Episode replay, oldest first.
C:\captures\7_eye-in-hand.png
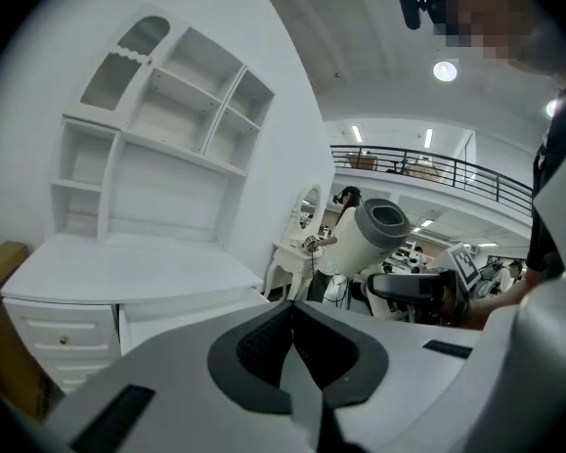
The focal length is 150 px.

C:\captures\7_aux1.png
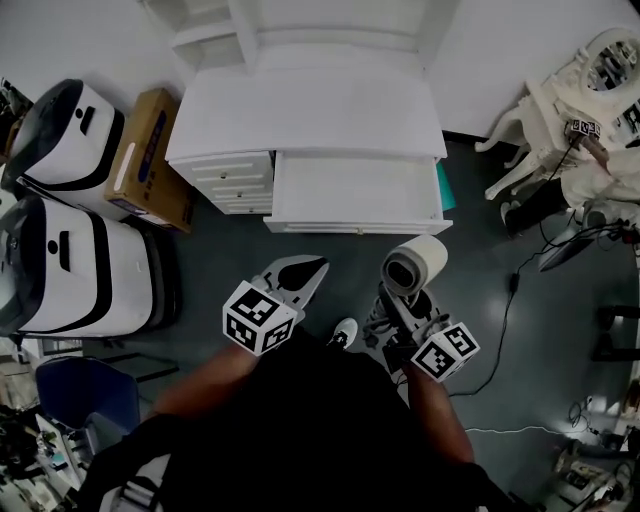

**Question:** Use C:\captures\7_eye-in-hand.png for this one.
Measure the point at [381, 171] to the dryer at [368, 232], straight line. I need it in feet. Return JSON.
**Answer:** {"answer_ft": 15}

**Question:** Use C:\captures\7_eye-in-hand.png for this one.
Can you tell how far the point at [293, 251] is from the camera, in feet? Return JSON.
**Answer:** {"answer_ft": 5}

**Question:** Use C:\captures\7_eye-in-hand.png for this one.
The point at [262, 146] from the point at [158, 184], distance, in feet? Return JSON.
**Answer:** {"answer_ft": 3}

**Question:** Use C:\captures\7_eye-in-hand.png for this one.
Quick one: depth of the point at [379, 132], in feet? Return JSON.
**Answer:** {"answer_ft": 14}

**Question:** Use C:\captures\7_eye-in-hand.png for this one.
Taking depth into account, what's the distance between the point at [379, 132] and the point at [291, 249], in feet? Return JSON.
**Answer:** {"answer_ft": 18}

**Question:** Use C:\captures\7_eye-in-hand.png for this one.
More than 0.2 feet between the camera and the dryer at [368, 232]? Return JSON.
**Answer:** {"answer": true}

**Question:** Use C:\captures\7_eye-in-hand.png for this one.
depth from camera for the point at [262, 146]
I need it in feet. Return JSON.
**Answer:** {"answer_ft": 4}

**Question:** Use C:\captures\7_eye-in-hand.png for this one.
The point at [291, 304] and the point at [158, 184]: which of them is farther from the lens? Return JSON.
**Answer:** {"answer": "point at [158, 184]"}

